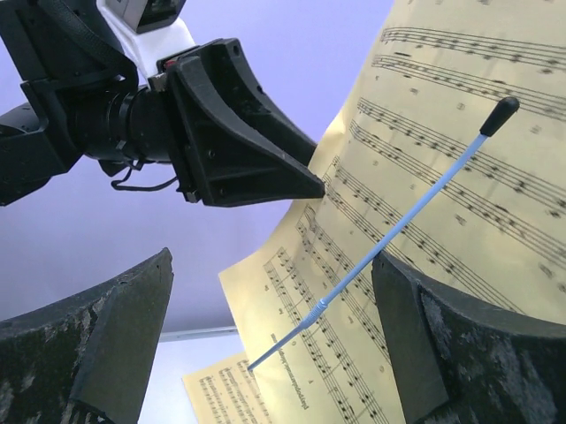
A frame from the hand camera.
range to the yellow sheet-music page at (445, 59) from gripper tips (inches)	5
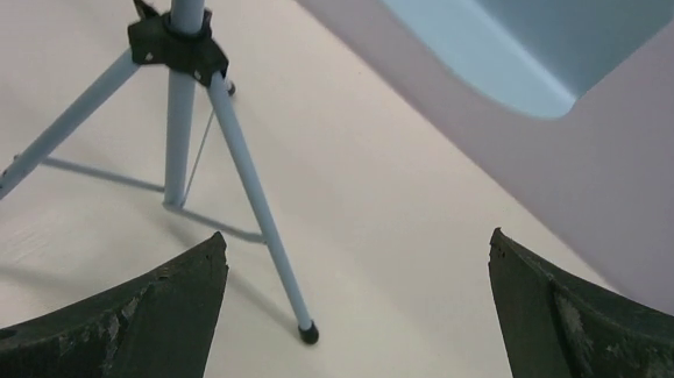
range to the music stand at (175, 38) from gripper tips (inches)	8
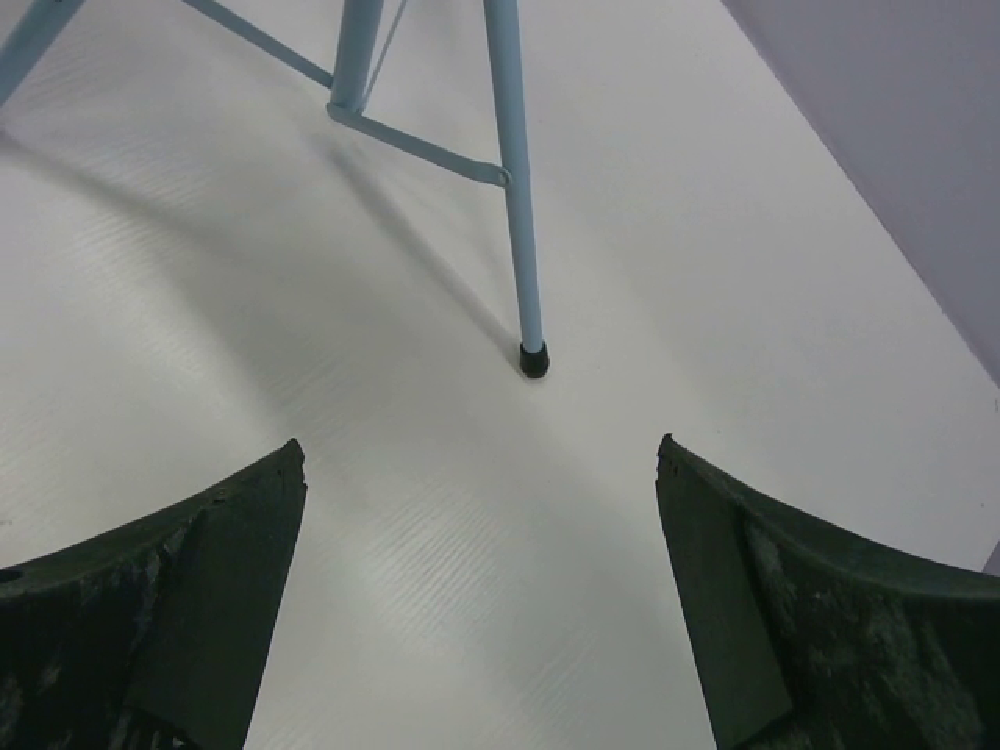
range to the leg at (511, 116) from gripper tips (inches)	7
